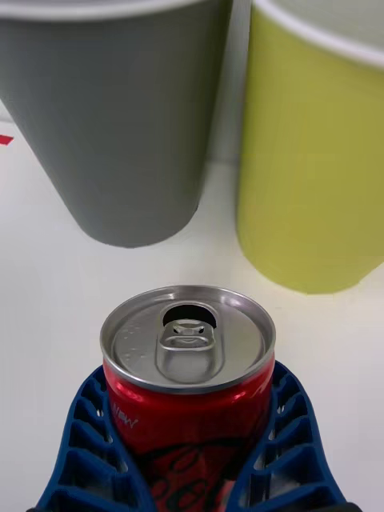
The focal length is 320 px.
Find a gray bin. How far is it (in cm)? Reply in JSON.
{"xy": [120, 121], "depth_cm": 20.5}
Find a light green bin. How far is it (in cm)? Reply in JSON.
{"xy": [313, 161], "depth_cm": 18.3}
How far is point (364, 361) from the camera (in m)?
0.28
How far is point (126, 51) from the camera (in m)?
0.17
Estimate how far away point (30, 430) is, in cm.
24.5
